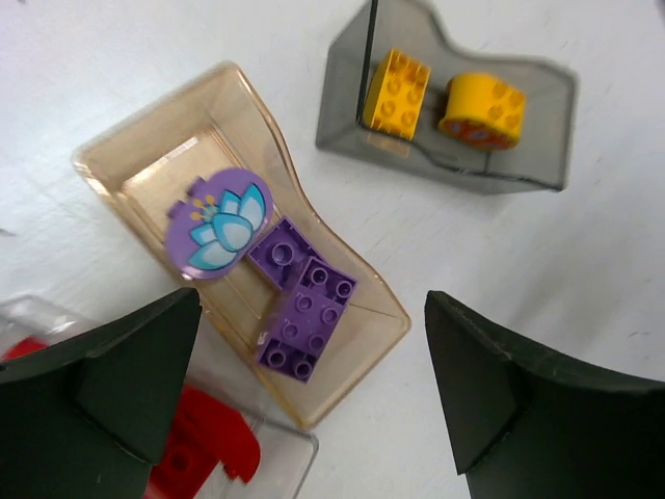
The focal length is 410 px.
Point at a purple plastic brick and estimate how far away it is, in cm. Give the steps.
Position in the image: (283, 248)
Endpoints: (266, 275), (304, 238)
Size in the image = √((304 − 266)² + (275 − 238)²) = 53 px
True size ≈ 3.1 cm
Depth = focal length × true size ÷ size in the image = 410 × 3.1 ÷ 53 = 24.0 cm
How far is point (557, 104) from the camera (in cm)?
28.1
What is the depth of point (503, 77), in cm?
28.0
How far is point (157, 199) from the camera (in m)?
0.229
